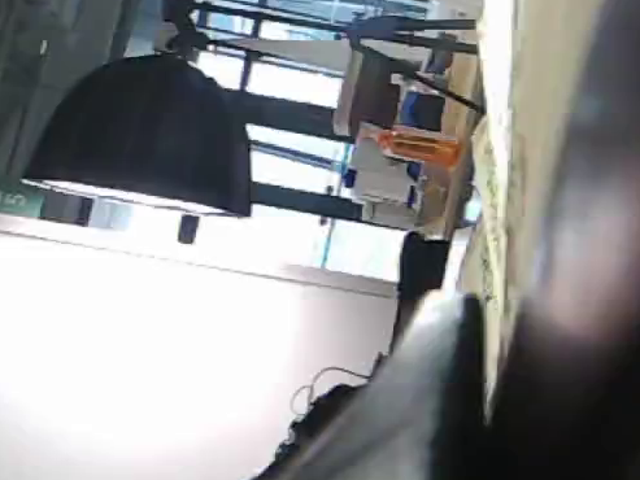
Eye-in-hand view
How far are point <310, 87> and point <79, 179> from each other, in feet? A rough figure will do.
3 feet.
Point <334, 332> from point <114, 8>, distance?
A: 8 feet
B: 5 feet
A
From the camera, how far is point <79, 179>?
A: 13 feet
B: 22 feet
A
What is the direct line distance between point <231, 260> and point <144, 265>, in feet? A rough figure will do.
1 foot.
